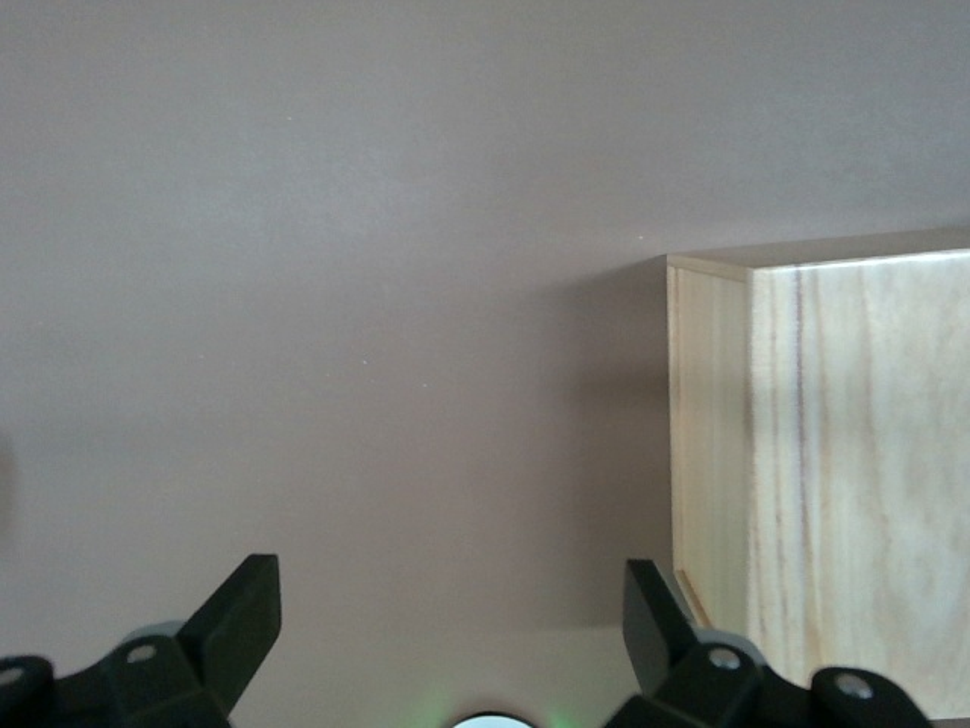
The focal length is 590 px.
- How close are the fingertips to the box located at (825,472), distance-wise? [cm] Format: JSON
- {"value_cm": 32.1}
